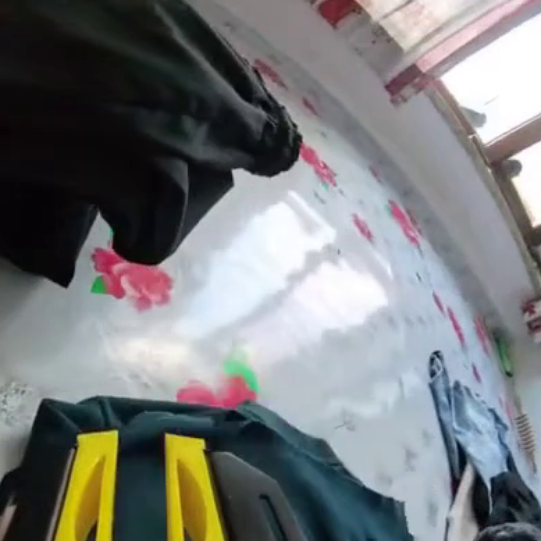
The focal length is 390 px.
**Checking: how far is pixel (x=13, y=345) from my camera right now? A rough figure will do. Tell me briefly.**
About 246 mm.

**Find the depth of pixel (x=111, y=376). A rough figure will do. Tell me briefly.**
Around 295 mm.

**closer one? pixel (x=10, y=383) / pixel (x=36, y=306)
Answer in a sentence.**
It's pixel (x=10, y=383).

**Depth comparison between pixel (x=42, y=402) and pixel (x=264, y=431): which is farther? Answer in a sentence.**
The farther one is pixel (x=264, y=431).

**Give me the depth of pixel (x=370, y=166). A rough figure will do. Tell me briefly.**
Depth: 1631 mm.

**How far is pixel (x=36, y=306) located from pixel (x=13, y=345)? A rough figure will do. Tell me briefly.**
Around 43 mm.

